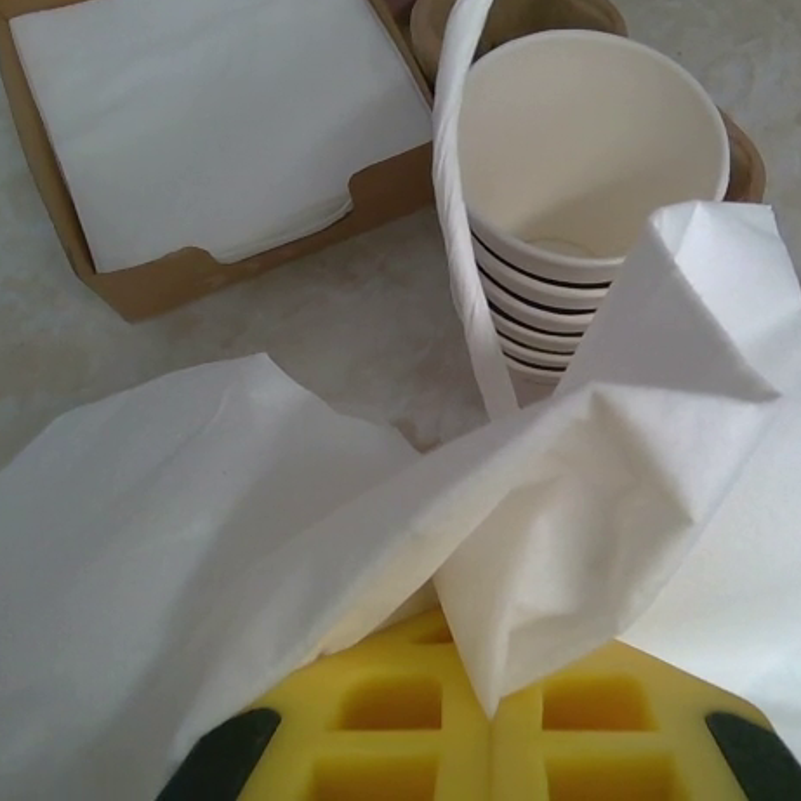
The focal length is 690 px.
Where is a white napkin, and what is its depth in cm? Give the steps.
Position in the image: (214, 101)
Endpoints: (61, 161), (394, 50)
Apparent span = √((394 - 61)² + (161 - 50)²) = 351 px
True span ≈ 19.2 cm
Distance from the camera = focal length · true span / apparent span = 690 · 19.2 / 351 = 37.7 cm
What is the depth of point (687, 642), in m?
0.09
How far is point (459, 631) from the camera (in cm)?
7.3
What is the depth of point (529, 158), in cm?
26.0
